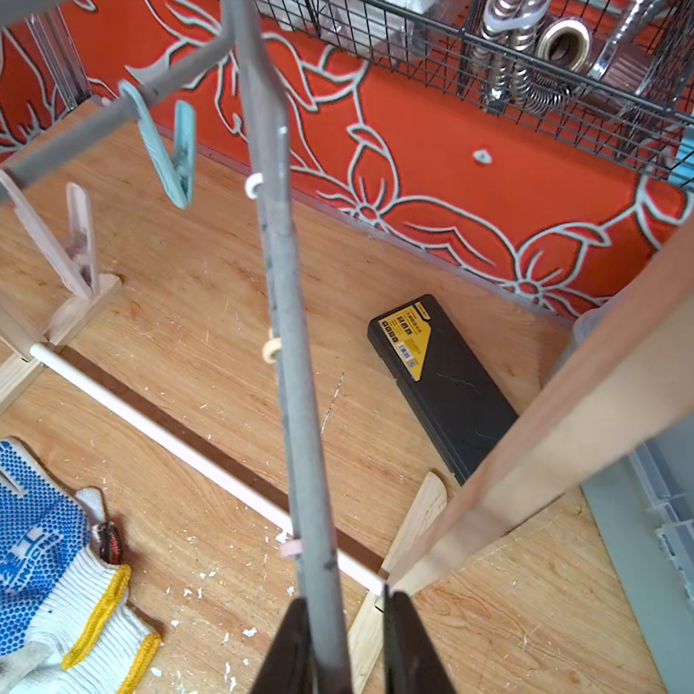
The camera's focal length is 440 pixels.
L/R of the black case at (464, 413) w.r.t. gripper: Right
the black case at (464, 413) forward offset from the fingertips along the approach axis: 329 mm
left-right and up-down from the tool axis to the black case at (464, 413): Right by 118 mm, down by 157 mm
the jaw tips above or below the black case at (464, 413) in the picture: Below
